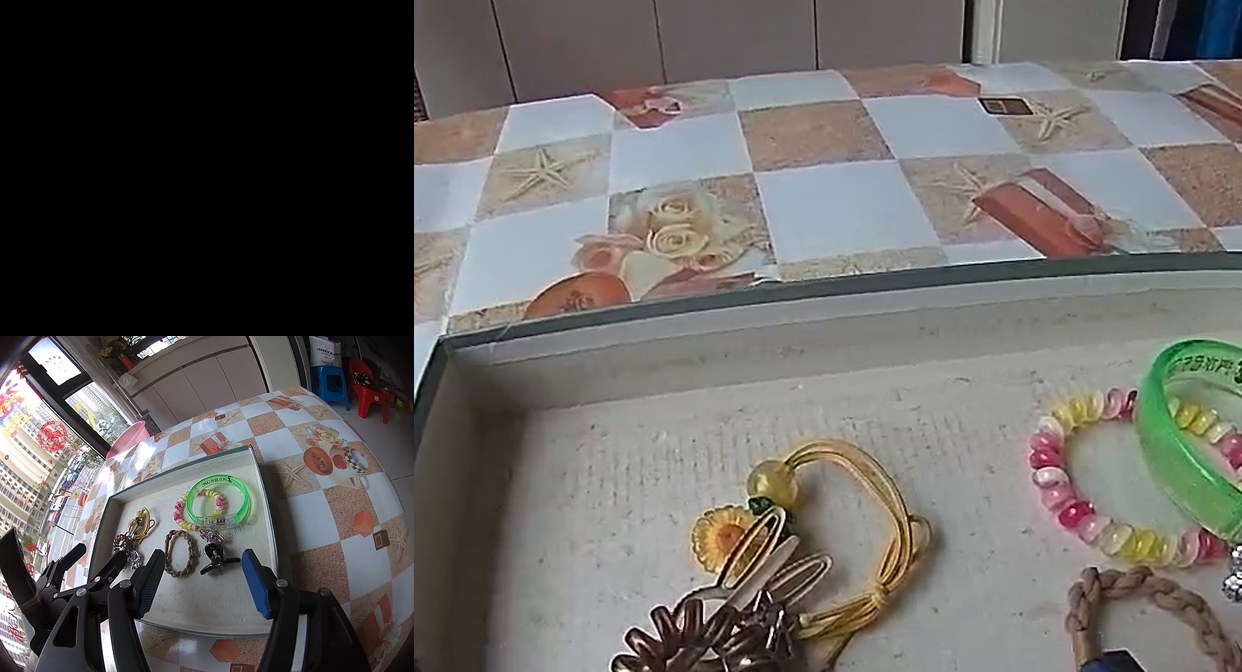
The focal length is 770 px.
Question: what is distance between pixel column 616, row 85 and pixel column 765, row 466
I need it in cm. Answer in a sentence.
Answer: The Euclidean distance from pixel column 616, row 85 to pixel column 765, row 466 measures 136.4 cm.

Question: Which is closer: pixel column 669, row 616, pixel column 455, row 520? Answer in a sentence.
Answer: Of pixel column 669, row 616 and pixel column 455, row 520, nearest the camera position is pixel column 669, row 616.

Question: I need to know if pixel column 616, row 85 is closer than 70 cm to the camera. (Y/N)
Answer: N

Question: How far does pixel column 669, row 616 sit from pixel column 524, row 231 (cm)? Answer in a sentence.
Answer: The segment joining pixel column 524, row 231 and pixel column 669, row 616 has a length of 21.1 cm.

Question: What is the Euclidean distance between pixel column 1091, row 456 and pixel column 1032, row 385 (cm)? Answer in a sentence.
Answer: The direct distance between pixel column 1091, row 456 and pixel column 1032, row 385 works out to 3.2 cm.

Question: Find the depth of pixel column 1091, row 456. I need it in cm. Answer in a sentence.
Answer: The distance from the camera to pixel column 1091, row 456 is 21.5 cm.

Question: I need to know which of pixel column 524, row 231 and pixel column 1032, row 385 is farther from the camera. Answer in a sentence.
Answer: For pixel column 524, row 231 versus pixel column 1032, row 385, the deeper object is pixel column 524, row 231.

